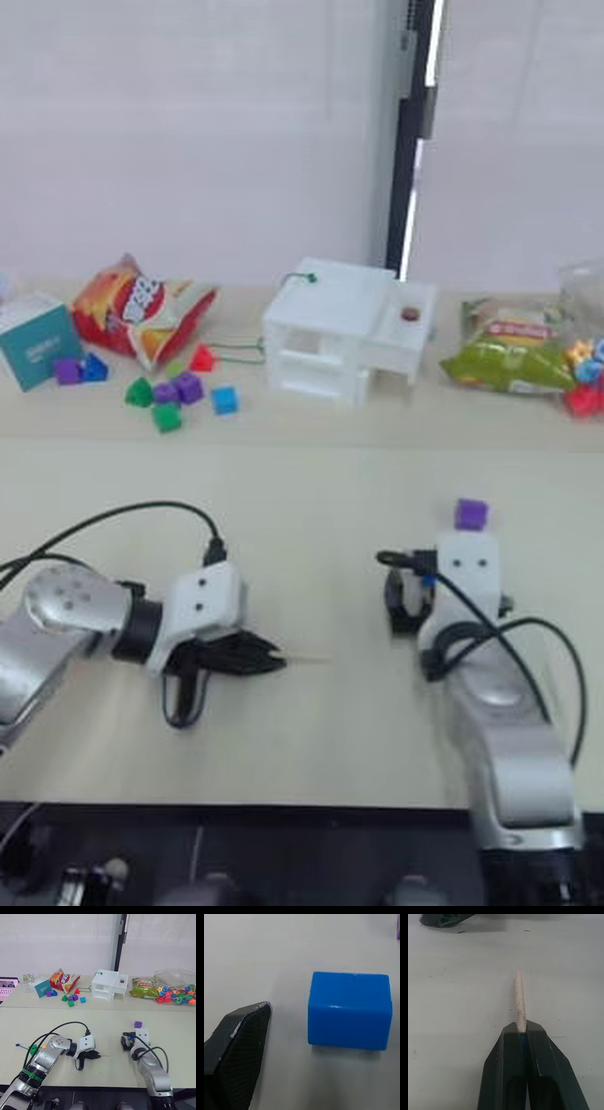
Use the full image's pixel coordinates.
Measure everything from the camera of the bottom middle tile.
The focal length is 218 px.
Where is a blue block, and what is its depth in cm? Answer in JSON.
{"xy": [349, 1010], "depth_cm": 7.8}
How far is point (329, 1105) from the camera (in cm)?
8.3
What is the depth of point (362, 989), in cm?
8.3
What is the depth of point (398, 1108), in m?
0.081
